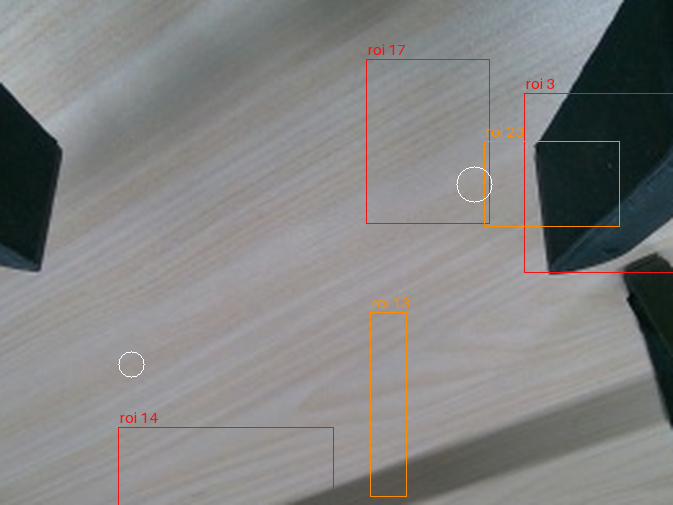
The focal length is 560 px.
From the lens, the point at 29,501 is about 26 cm away.
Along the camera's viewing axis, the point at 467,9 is 12 cm out.
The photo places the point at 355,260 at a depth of 17 cm.
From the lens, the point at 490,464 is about 26 cm away.
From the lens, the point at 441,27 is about 13 cm away.
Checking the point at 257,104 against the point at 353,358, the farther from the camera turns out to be the point at 353,358.
